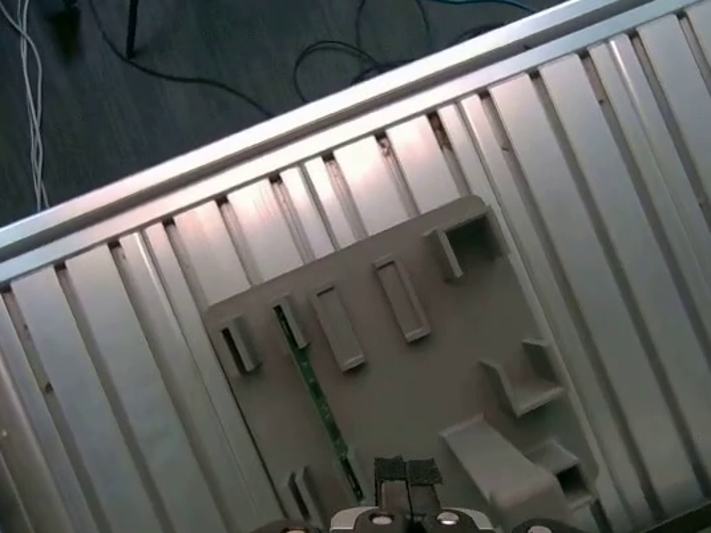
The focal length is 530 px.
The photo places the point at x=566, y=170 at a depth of 37 centimeters.
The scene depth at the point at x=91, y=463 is 36 centimeters.
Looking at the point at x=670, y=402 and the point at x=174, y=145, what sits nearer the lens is the point at x=670, y=402.
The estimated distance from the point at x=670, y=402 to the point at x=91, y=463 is 41 centimeters.
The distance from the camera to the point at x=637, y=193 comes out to 37 centimeters.
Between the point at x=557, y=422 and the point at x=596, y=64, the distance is 26 centimeters.
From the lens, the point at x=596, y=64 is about 37 centimeters away.
